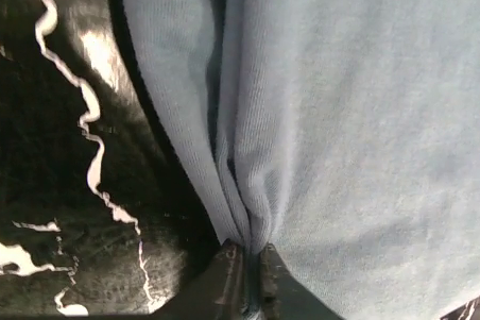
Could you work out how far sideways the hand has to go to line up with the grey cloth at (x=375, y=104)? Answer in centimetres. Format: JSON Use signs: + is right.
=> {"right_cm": 4.5}
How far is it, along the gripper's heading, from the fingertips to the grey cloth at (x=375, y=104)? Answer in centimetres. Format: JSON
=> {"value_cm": 4.2}
